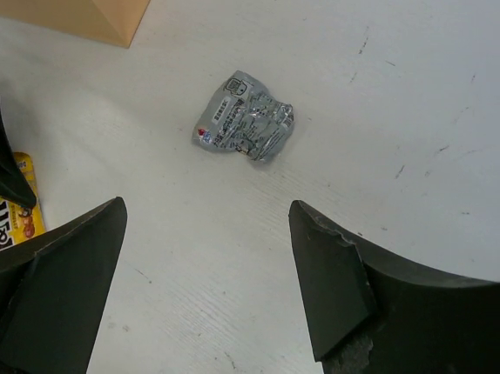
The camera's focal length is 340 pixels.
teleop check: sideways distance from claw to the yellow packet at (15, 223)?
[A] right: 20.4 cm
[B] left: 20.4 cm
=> B
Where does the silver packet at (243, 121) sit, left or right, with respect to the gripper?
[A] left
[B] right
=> B
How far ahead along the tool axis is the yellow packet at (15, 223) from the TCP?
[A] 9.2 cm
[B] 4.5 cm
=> A
